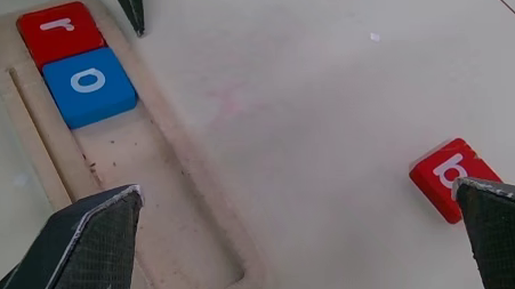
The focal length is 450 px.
### If this photo were printed on thin paper, held up to a light and viewed from the back, on which side would the blue block near (91,88) be: left or right?
Right

### Which side edge of the image, left or right, would the blue block near (91,88) reach if pushed sideways along the longest route out?
Right

